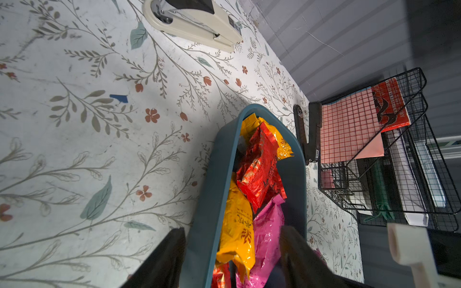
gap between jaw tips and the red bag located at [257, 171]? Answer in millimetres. 98
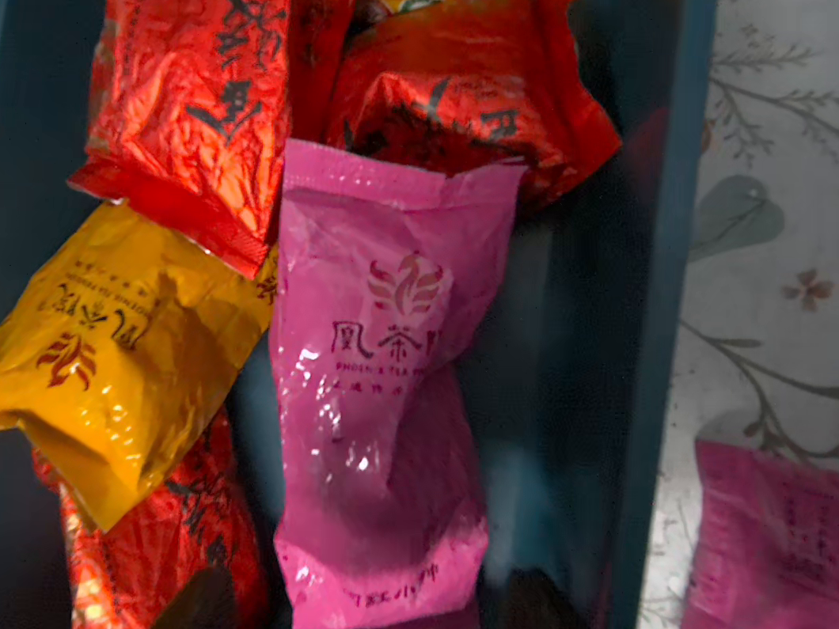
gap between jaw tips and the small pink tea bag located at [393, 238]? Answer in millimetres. 65
